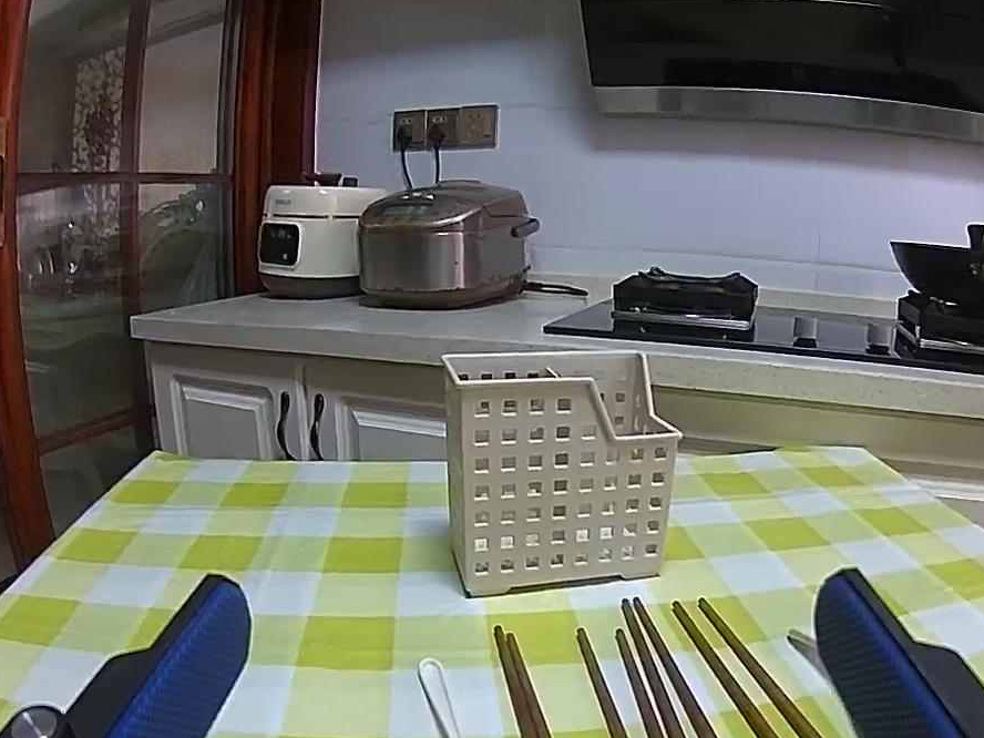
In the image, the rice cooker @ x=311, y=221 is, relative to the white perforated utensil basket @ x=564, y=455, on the left.
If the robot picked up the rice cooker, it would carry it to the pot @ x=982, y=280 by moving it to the right in the frame.
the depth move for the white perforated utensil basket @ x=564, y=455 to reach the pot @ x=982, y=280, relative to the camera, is farther
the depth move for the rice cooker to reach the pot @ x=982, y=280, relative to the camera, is closer
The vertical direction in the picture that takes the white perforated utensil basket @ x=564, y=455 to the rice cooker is up.
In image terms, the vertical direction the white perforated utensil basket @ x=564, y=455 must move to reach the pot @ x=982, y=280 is up.
